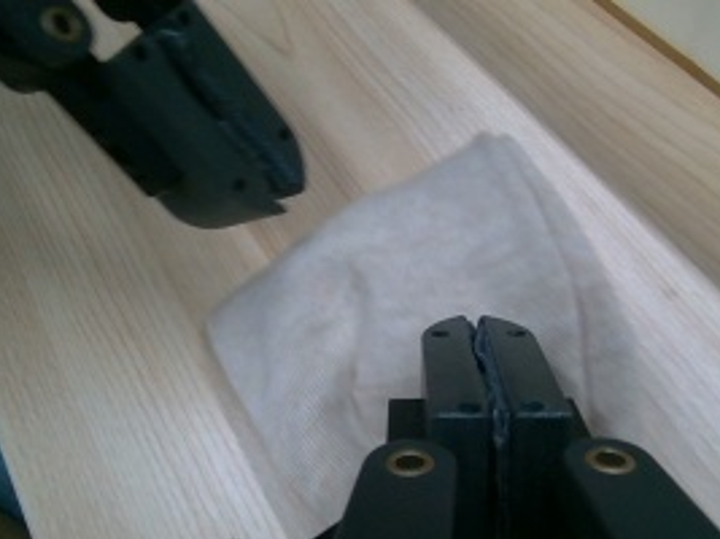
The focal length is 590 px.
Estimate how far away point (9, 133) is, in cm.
19.0
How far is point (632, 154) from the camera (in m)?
0.162
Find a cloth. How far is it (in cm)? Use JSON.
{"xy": [465, 243], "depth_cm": 15.3}
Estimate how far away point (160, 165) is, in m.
0.106
